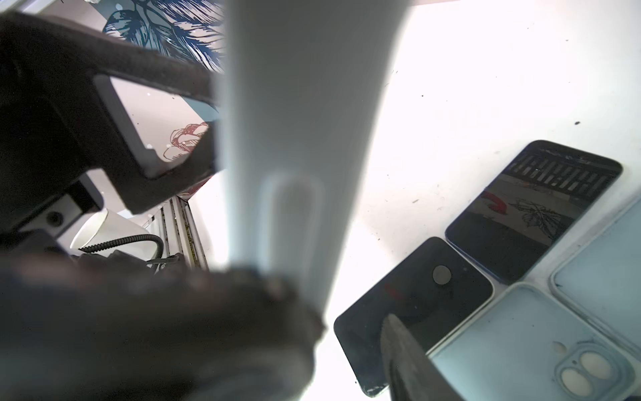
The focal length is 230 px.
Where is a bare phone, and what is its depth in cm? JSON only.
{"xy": [535, 211], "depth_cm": 21.3}
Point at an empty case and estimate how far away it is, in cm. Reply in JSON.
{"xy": [513, 346], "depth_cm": 17.6}
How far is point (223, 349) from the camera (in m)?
0.070
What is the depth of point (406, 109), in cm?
37.1
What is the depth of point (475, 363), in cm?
18.0
